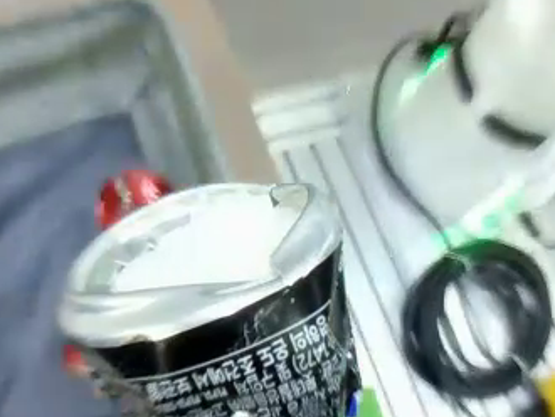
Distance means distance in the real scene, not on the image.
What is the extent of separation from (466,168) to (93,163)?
0.313 metres

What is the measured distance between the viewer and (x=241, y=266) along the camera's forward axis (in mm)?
104

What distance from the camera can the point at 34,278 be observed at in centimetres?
36.3

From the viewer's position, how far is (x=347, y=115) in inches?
24.30

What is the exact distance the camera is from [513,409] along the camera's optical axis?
21.09 inches

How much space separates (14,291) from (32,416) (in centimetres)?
8.0

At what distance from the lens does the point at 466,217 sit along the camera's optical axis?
1.855 feet

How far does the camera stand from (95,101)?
1.345ft

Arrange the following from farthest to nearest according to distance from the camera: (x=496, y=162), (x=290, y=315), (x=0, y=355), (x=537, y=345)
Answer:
(x=537, y=345) > (x=496, y=162) > (x=0, y=355) > (x=290, y=315)

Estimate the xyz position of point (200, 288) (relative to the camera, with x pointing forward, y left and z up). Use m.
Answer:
(0.101, 0.013, -0.013)

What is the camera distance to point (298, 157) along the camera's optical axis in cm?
59.8

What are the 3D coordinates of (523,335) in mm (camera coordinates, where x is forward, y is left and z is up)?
(553, -241, -119)

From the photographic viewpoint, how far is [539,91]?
0.427 metres

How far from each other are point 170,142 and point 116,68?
0.065 m

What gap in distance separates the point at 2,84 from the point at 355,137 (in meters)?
0.351

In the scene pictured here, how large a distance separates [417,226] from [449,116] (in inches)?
4.99

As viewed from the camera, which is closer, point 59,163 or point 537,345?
point 59,163

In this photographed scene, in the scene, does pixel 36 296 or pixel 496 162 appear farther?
pixel 496 162

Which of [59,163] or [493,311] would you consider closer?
[59,163]

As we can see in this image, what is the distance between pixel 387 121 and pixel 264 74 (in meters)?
0.908

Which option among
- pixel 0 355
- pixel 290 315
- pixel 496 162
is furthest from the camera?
pixel 496 162

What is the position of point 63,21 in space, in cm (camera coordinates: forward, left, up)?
(36.3, 13.5, 12.2)

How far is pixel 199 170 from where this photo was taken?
384mm
